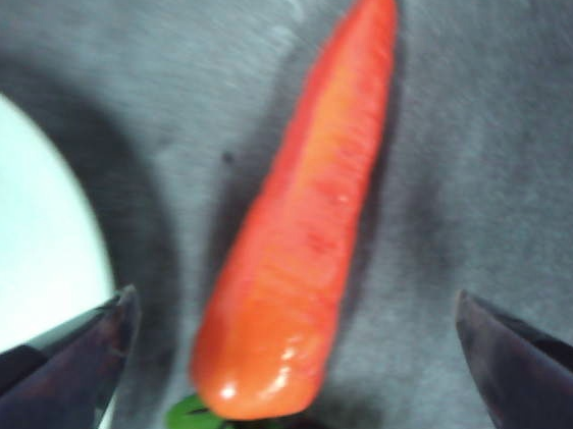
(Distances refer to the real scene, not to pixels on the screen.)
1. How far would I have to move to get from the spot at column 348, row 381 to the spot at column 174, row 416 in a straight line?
Around 0.057m.
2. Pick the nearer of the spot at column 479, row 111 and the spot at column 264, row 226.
The spot at column 264, row 226.
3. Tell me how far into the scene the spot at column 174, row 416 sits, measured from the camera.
Around 0.143m.
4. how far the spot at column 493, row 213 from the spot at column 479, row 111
Around 0.035m.
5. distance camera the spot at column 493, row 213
Around 0.152m.
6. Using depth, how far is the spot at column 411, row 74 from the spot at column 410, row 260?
Around 0.064m.
